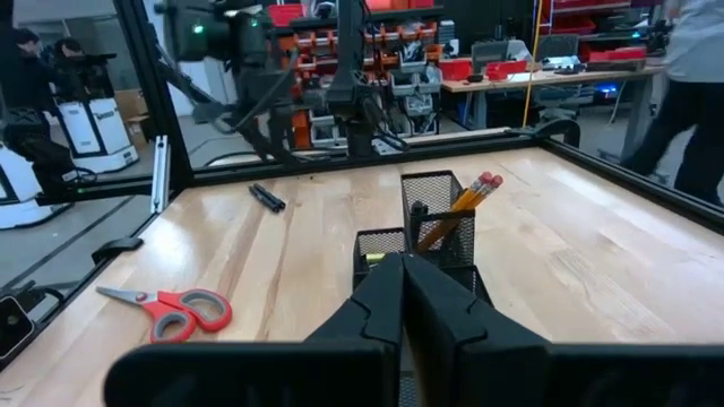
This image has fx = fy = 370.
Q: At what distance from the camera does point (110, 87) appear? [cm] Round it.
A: Approx. 339 centimeters.
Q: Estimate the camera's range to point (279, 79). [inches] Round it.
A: Approx. 19 inches.
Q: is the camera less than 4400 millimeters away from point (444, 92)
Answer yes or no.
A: Yes.
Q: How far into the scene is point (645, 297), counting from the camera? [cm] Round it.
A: Approx. 32 centimeters.
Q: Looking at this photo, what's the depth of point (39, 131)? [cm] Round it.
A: Approx. 64 centimeters.
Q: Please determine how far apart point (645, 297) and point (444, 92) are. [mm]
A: Approx. 2327 millimeters.
